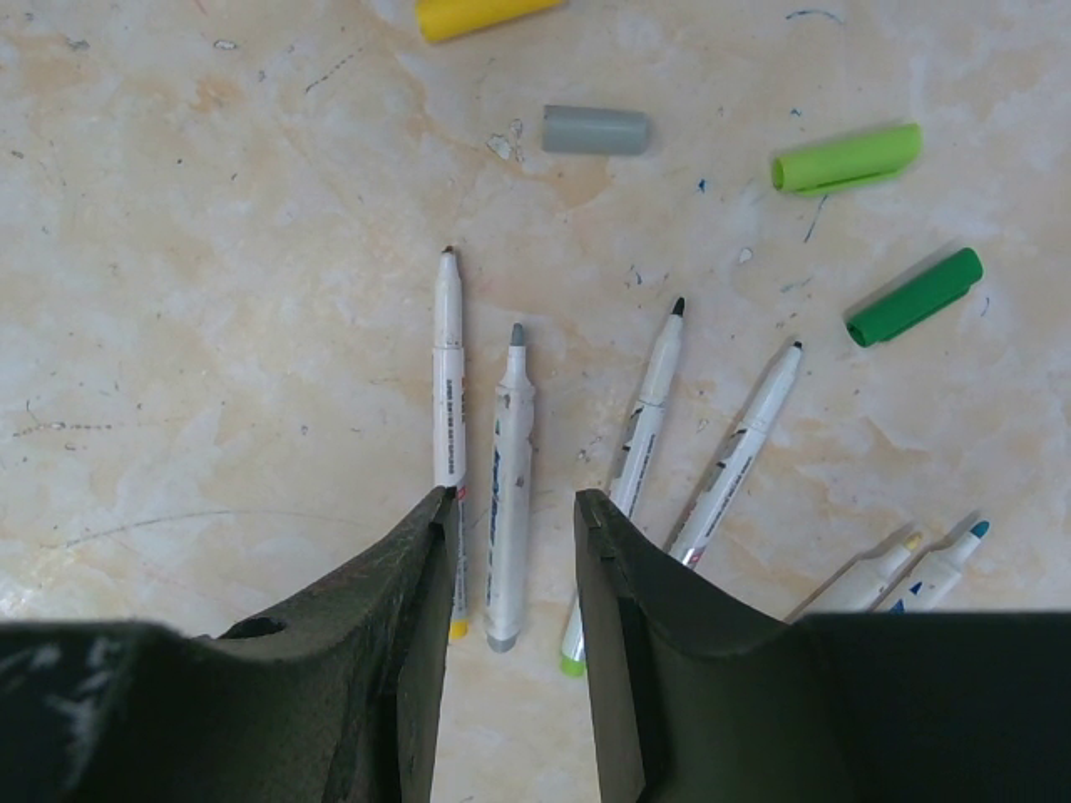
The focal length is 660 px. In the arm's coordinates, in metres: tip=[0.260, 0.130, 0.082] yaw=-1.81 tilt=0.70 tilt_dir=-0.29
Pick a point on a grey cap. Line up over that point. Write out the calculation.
Grey cap: pixel (574, 129)
Where the gripper would land: (513, 436)
Offset right in the picture ≈ 0.017 m
Offset up in the picture ≈ 0.092 m
Picture right, in the arm's axes = (cos(yaw), sin(yaw)) = (cos(-1.81), sin(-1.81)) = (-0.237, -0.972)
Picture up, in the arm's axes = (-sin(yaw), cos(yaw)) = (0.972, -0.237)
Move = offset right * picture right + offset up * picture up = 0.017 * (-0.237, -0.972) + 0.092 * (0.972, -0.237) = (0.085, -0.038) m
Goal = tip + move = (0.260, 0.130) + (0.085, -0.038) = (0.345, 0.092) m
Length of the move = sqrt(0.085^2 + (-0.038)^2) = 0.093 m
Lined up already (within 0.02 m)? 0.093 >= 0.02, so no
